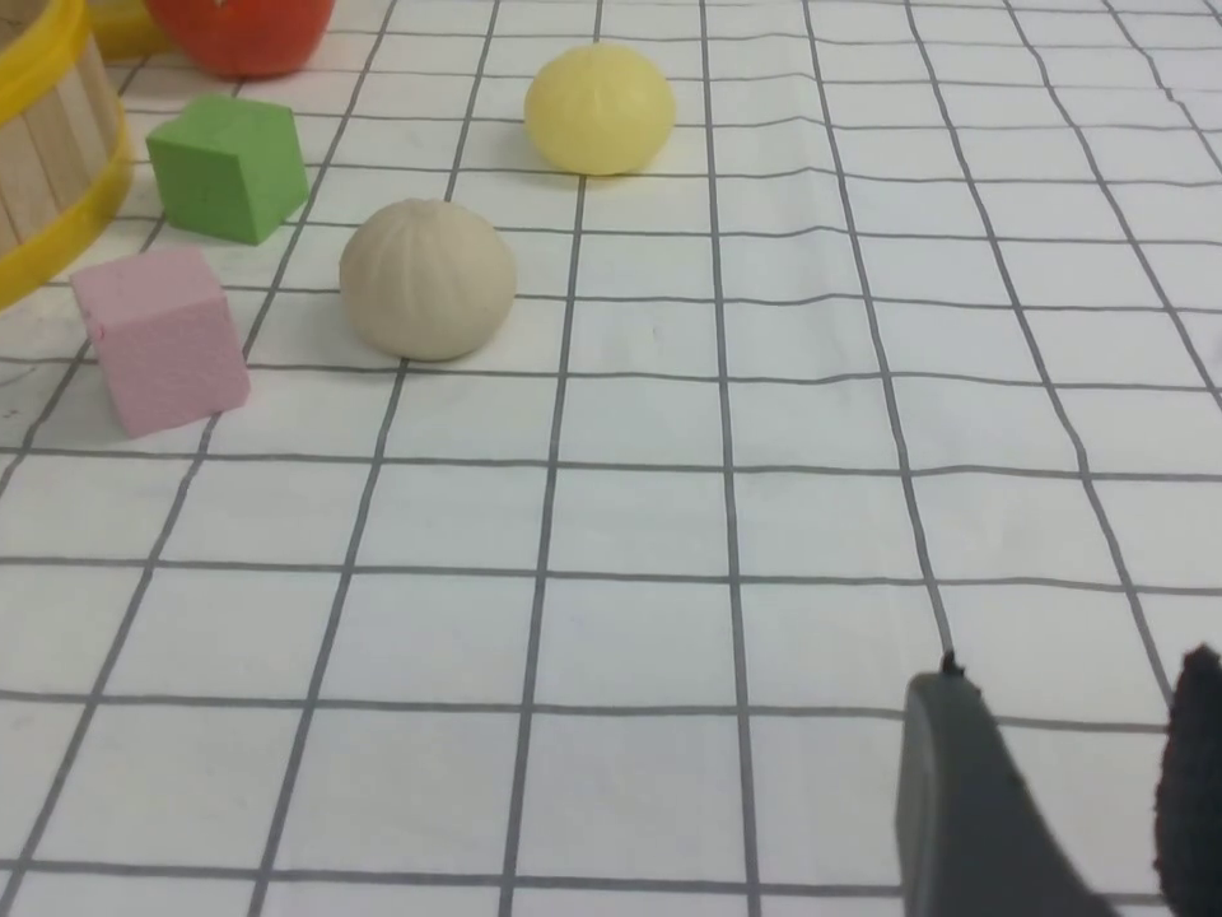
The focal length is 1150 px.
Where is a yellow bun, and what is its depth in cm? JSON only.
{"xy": [597, 97], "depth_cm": 40.6}
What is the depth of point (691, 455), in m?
0.320
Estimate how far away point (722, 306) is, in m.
0.373
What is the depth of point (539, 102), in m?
0.415
